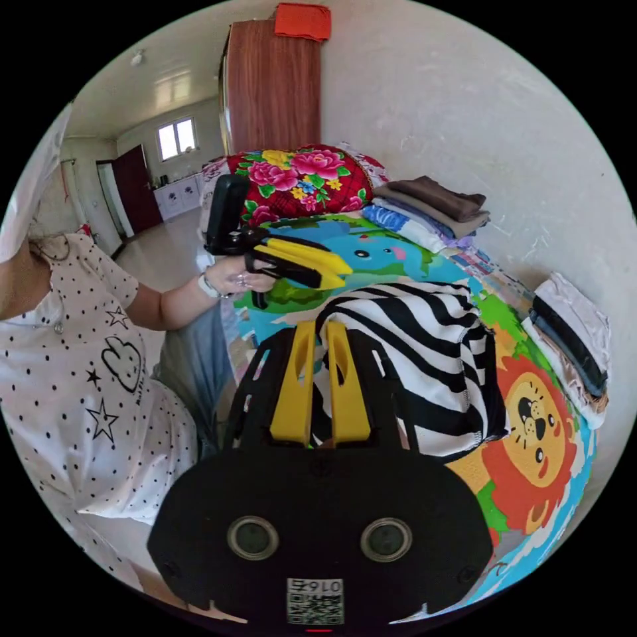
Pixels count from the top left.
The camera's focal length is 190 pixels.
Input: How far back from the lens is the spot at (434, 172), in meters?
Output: 0.782
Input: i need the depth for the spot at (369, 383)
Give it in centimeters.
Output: 7.7
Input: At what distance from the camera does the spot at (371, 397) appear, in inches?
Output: 2.8
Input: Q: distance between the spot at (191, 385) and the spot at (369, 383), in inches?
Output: 25.7
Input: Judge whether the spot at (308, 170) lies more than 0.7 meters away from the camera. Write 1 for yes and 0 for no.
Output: 1
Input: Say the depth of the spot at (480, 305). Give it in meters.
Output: 0.495
